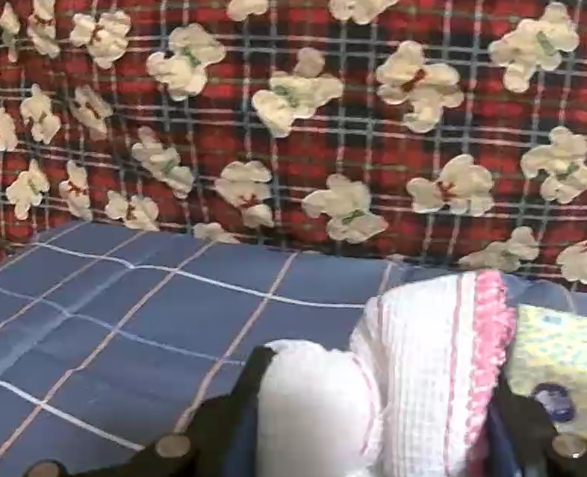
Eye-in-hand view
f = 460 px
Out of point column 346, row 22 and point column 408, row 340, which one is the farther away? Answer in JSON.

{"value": "point column 346, row 22"}

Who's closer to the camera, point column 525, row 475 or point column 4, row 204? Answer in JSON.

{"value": "point column 525, row 475"}

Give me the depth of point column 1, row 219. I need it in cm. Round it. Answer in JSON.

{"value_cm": 56}

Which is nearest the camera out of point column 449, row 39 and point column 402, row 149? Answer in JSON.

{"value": "point column 449, row 39"}

